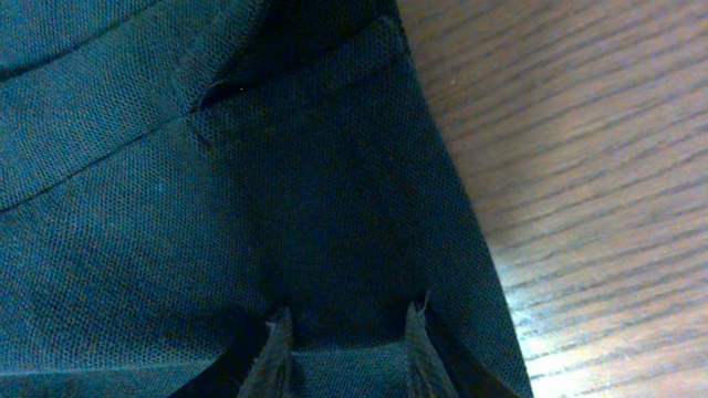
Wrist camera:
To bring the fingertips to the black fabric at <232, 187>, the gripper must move 3 cm to the left, 4 cm up and 1 cm forward.
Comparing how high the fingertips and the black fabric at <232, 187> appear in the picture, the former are lower.
